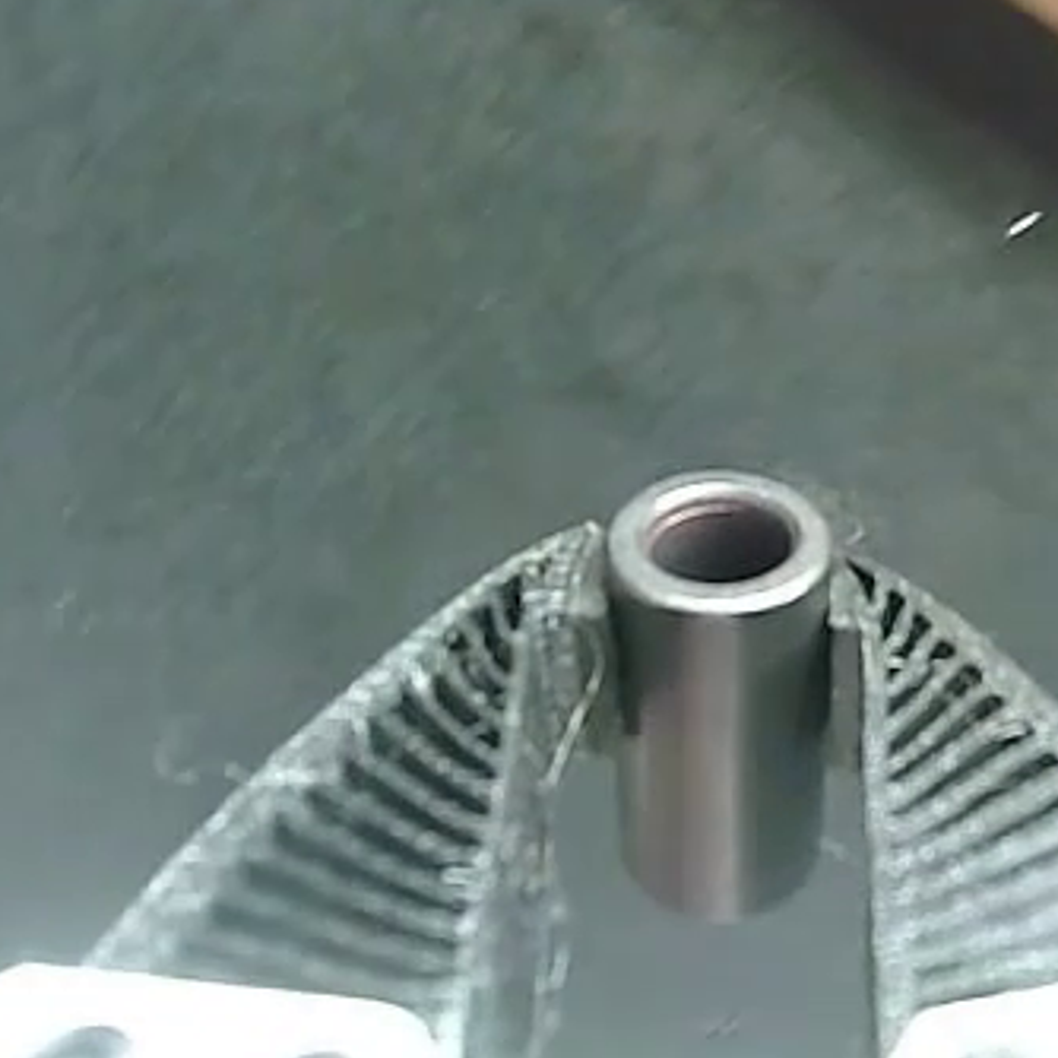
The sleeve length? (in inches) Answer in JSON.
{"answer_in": 1.6}

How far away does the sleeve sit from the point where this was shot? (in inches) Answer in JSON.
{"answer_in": 4.8}

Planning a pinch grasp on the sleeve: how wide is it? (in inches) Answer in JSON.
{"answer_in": 0.7}

